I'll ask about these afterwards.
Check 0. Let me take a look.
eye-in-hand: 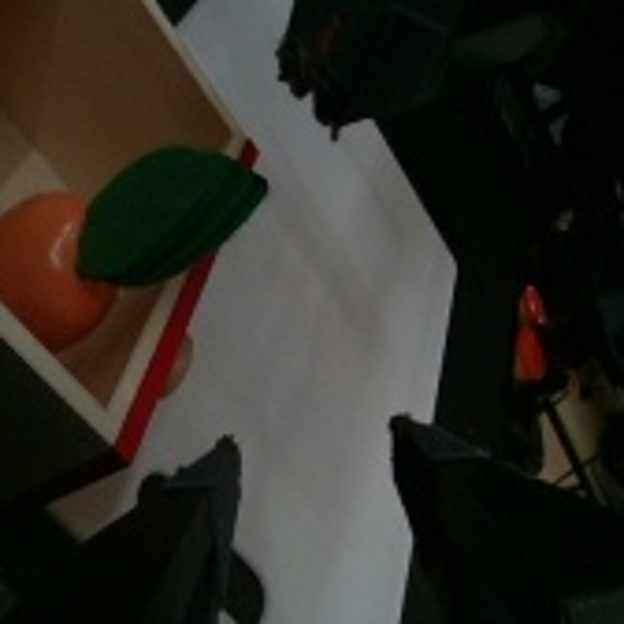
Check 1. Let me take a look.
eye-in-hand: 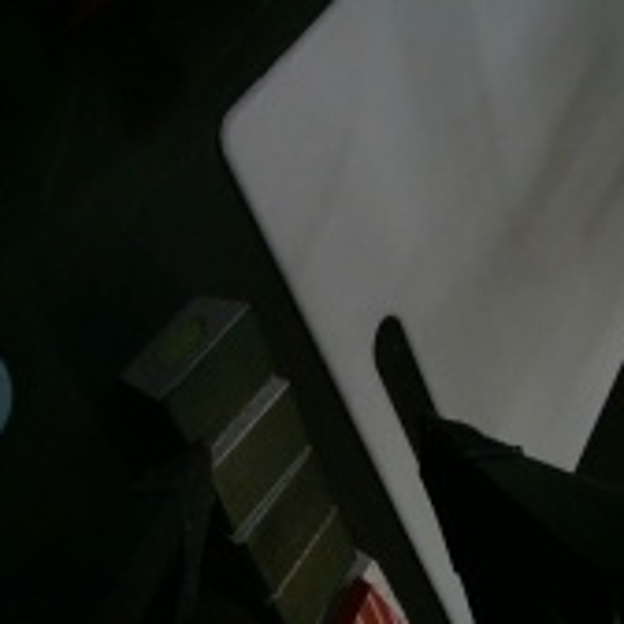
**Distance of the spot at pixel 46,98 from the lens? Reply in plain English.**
That's 18.1 cm.

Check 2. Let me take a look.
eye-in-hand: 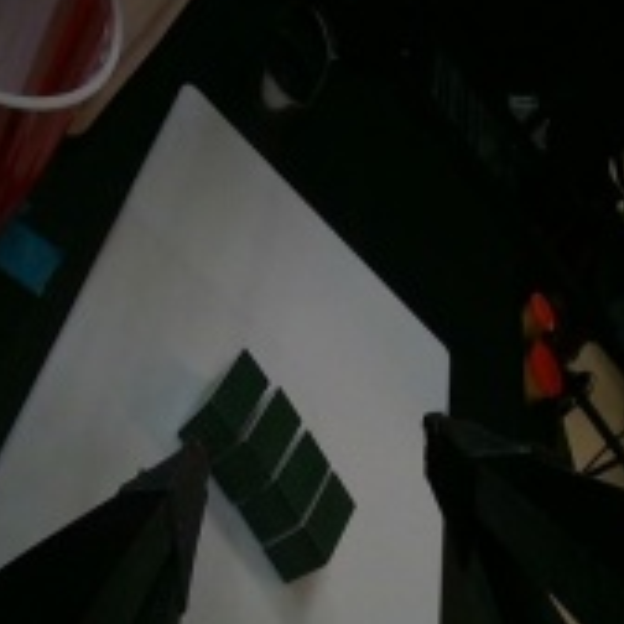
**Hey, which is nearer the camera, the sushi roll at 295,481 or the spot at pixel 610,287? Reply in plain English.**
the sushi roll at 295,481

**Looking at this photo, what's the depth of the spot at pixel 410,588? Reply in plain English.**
Depth: 38.6 cm.

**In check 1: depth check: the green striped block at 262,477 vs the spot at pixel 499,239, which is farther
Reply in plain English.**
The spot at pixel 499,239 is further.

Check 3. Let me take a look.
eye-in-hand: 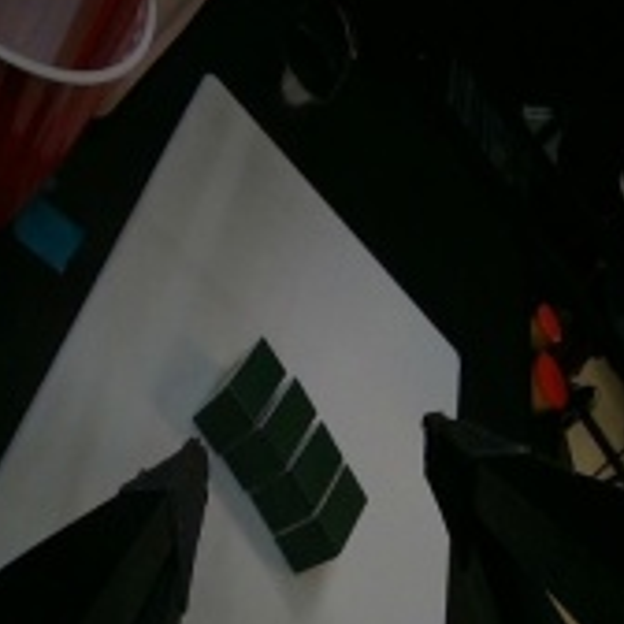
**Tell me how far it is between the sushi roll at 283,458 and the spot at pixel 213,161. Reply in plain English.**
Looks like 17.1 cm.

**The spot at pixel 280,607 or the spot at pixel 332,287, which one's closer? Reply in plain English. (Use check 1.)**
The closer one is the spot at pixel 280,607.

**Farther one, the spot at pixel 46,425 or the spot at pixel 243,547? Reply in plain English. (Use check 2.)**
The spot at pixel 243,547 lies farther out.

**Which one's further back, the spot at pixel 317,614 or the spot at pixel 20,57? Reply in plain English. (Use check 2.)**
The spot at pixel 317,614 lies farther out.

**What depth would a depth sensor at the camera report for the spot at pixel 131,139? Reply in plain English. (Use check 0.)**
Looks like 24.5 cm.

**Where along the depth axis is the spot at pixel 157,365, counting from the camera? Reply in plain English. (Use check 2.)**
Around 32.4 cm.

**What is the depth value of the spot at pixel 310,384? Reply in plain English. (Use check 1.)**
24.9 cm from the camera.

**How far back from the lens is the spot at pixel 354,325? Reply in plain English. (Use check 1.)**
It's about 26.1 cm away.

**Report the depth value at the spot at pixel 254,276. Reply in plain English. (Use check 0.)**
Close to 35.1 cm.

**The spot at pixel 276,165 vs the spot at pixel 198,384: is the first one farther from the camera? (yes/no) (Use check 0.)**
yes

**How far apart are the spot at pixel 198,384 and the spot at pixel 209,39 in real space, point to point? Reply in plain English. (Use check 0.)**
Somewhere around 17.6 cm.

